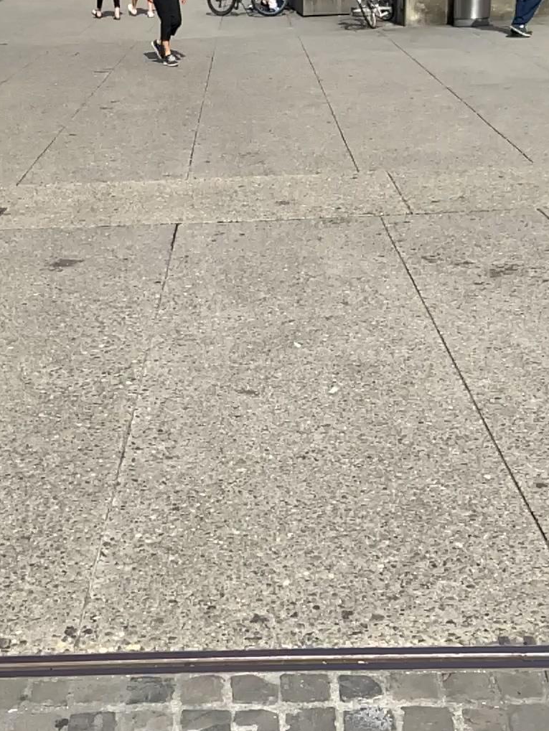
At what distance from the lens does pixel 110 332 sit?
4.68 meters

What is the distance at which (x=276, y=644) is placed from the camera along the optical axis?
2.53 metres

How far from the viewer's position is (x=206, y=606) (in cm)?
268

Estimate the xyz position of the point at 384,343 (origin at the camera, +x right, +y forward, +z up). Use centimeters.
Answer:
(42, 448, 8)

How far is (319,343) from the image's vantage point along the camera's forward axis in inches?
178

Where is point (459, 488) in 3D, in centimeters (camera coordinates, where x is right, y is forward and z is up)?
(52, 326, -35)

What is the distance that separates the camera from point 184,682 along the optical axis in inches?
94.1

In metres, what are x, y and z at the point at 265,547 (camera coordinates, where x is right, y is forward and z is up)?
(-0.02, 2.94, -0.47)

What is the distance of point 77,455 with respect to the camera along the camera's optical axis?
351 cm

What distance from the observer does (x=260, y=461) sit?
3464 mm

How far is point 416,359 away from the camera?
14.1 feet

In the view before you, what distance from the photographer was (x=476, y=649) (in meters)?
2.49
